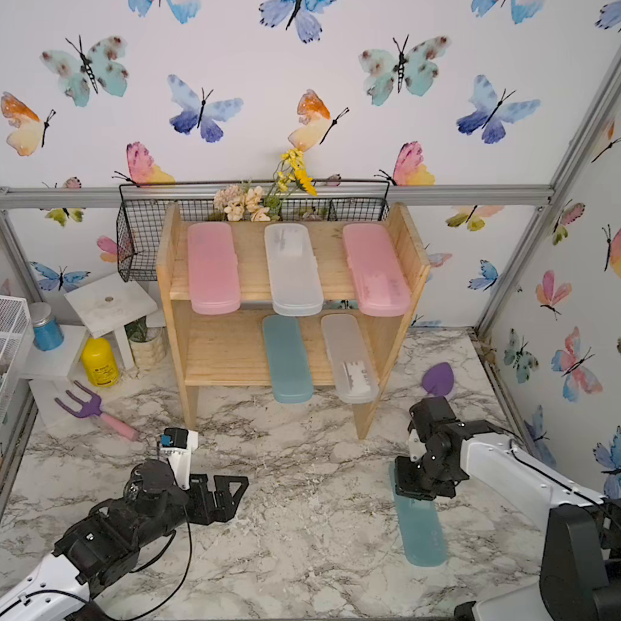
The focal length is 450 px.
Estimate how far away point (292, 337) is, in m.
0.925
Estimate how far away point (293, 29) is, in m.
0.759
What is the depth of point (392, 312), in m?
0.656
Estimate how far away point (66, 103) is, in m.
0.839
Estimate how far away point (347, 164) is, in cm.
94.2
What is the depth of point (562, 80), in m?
0.813
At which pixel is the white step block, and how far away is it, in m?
(46, 371), 0.967 m
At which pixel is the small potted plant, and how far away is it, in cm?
(148, 344), 109.1 cm
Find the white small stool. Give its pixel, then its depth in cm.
(109, 304), 97.3 cm
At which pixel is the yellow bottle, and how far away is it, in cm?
(99, 365), 103.5 cm
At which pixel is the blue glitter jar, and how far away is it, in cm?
(48, 333), 95.9 cm
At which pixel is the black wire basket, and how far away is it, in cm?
(141, 203), 94.3 cm
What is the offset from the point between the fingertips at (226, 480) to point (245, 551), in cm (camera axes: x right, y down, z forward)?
3.2, 16.0, 9.9
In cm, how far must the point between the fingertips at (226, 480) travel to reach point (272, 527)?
19.6
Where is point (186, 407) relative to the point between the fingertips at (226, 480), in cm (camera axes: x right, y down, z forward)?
-8.9, -11.0, 16.0
